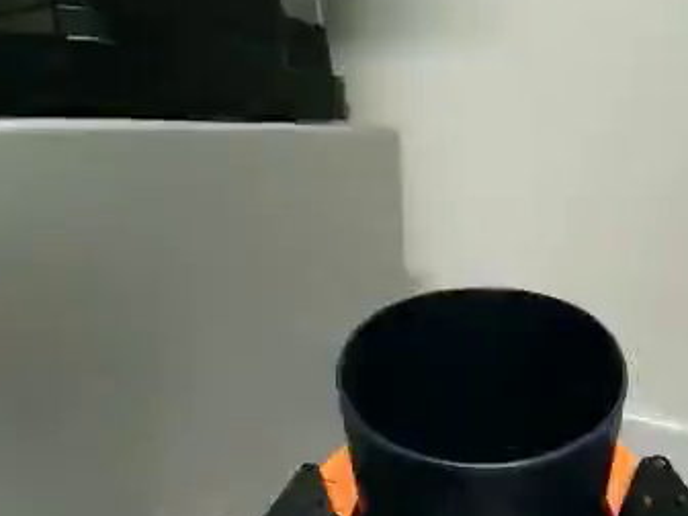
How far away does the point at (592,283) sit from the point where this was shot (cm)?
Roughly 39.9 cm
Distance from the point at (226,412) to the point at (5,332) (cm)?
Roughly 11.8 cm
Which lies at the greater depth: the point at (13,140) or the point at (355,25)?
The point at (355,25)
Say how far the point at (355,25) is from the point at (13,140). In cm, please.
Roughly 35.0 cm
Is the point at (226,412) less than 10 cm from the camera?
No
